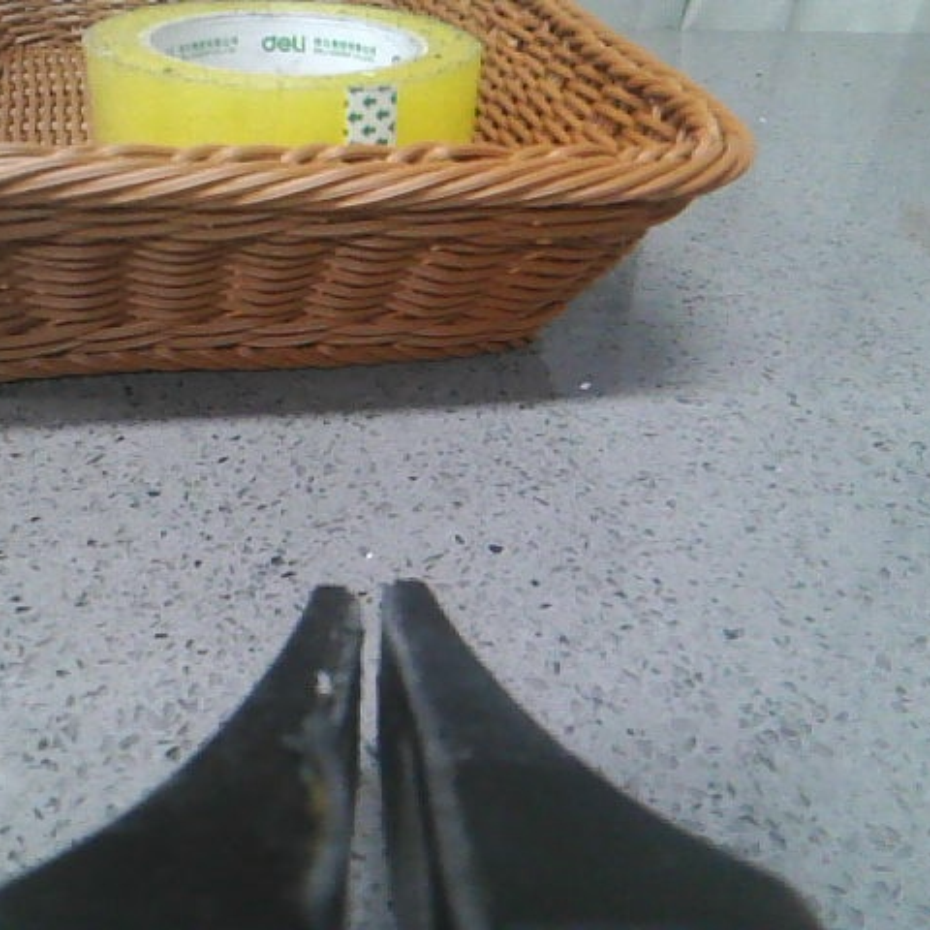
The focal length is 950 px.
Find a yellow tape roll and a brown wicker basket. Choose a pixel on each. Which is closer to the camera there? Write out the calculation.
Yellow tape roll: pixel (283, 78), depth ~ 22.9 cm
Brown wicker basket: pixel (231, 233), depth ~ 19.1 cm
Comparison: 19.1 < 22.9
Closer: brown wicker basket
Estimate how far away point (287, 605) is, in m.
0.180
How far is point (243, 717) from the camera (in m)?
0.081
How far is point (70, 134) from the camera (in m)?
0.351
